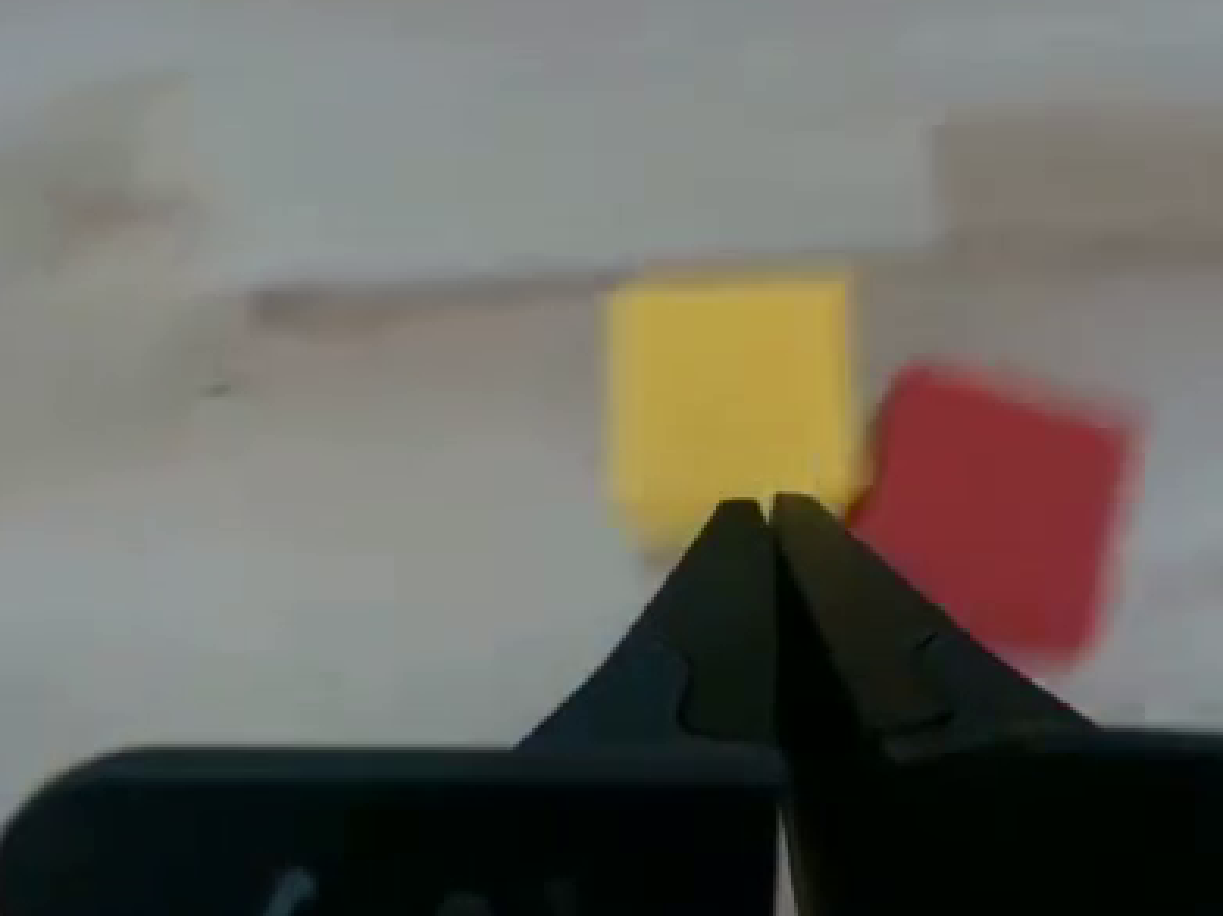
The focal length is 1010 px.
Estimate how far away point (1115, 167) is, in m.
0.167
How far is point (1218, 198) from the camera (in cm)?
16.4
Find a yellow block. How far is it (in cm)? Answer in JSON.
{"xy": [727, 398], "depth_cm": 12.9}
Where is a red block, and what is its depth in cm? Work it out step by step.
Pixel: (993, 504)
Endpoints: (869, 484), (1111, 550)
Size in the image = sqrt((1111 - 869)^2 + (550 - 484)^2) = 251 px
Real size: about 3.0 cm
Distance from the camera = focal length * real size / size in the image = 1010 * 3.0 / 251 = 12.1 cm
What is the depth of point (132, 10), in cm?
19.0
